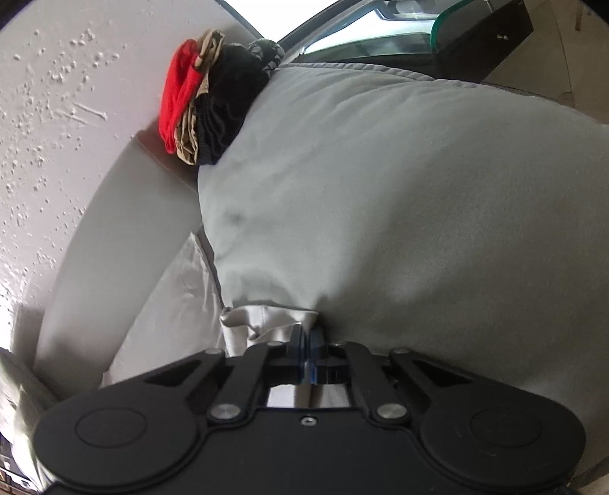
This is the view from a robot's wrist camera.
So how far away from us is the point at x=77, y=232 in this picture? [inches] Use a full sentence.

The range from the camera to the point at x=77, y=232 is 19 in.

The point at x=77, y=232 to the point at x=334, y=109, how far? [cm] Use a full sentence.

The direct distance between the point at x=77, y=232 and the point at x=334, y=109 works out to 63 cm.

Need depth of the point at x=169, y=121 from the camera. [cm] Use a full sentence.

The point at x=169, y=121 lies at roughly 39 cm from the camera.

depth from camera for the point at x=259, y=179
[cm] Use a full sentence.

The z-distance from the camera to the point at x=259, y=179 is 23 cm.

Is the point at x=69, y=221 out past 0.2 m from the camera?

yes

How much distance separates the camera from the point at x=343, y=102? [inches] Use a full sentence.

From where the picture was taken, the point at x=343, y=102 is about 7 in away.

